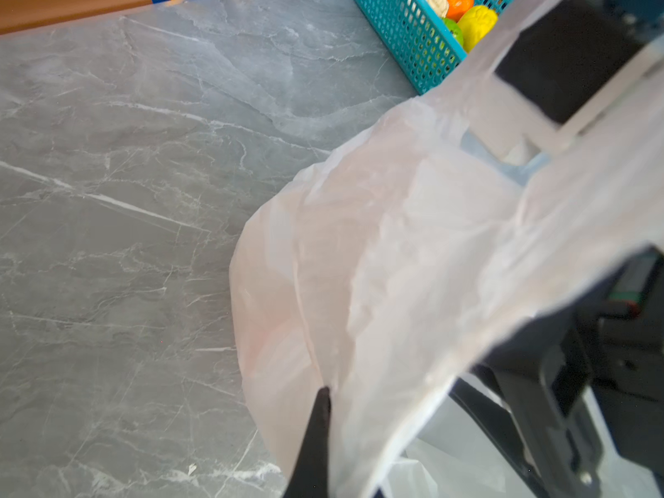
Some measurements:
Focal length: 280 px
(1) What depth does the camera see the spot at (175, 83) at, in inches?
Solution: 14.2 inches
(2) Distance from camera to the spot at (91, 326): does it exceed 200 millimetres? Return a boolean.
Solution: true
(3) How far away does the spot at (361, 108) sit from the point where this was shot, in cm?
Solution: 39.9 centimetres
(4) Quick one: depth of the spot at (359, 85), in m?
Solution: 0.412 metres
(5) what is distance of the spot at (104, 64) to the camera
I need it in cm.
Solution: 35.1 centimetres
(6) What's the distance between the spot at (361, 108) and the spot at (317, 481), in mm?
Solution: 414 millimetres
